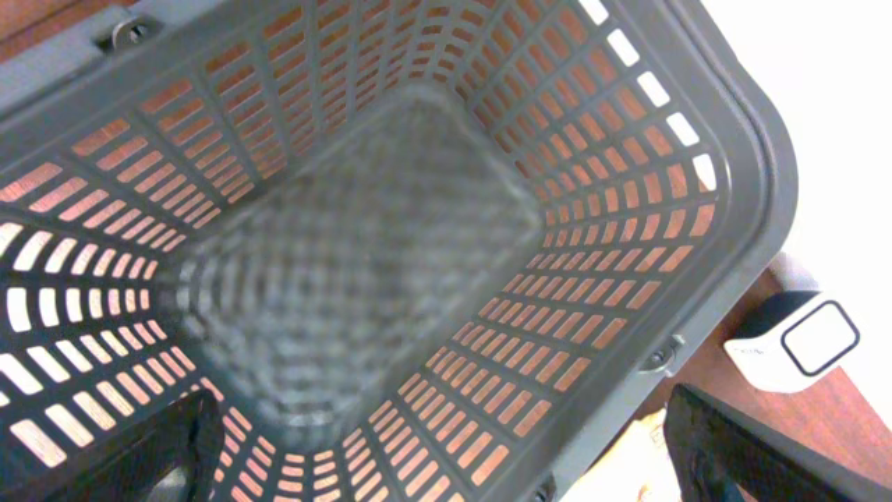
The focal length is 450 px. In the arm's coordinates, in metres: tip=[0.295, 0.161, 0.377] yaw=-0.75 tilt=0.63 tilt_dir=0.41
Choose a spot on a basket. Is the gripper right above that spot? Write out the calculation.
Basket: at (404, 218)
Going straight down, the gripper lands at: (341, 326)
Gap right in the image ≈ 0.061 m
Gap up in the image ≈ 0.111 m
Image right, in the arm's axes = (cos(yaw), sin(yaw)) = (cos(-0.75), sin(-0.75)) = (0.732, -0.682)
Image up, in the arm's axes = (-sin(yaw), cos(yaw)) = (0.682, 0.732)
Move = gap right × image right + gap up × image up = 0.061 × (0.732, -0.682) + 0.111 × (0.682, 0.732) = (0.120, 0.040) m
Goal = tip + move = (0.295, 0.161) + (0.120, 0.040) = (0.415, 0.201) m
Length of the move = √(0.120² + 0.040²) = 0.126 m
Lined up (within 0.02 m)? 0.126 ≥ 0.02, so no
